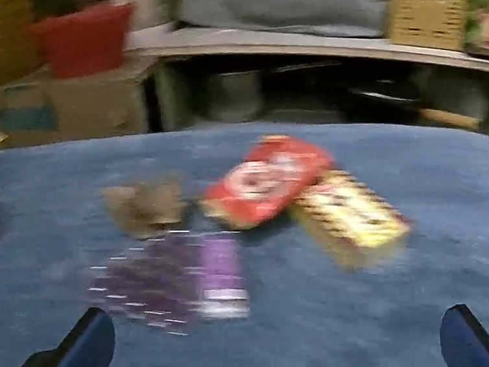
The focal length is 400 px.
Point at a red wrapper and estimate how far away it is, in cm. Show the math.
Position in the image: (269, 182)
Opposite edges: (219, 221), (308, 144)
Size in the image = sqrt((308 - 219)**2 + (221 - 144)**2) = 118 px
Actual size ~ 9.6 cm
Distance = focal length * actual size / size in the image = 400 * 9.6 / 118 = 32.5 cm
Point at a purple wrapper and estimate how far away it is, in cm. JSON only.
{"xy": [178, 283], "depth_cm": 26.0}
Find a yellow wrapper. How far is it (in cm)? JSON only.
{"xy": [350, 215], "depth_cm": 29.5}
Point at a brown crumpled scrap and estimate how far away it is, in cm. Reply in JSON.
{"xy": [146, 205], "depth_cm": 28.6}
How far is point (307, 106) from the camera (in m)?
0.936
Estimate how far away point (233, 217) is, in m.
0.305
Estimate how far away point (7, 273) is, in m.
0.266
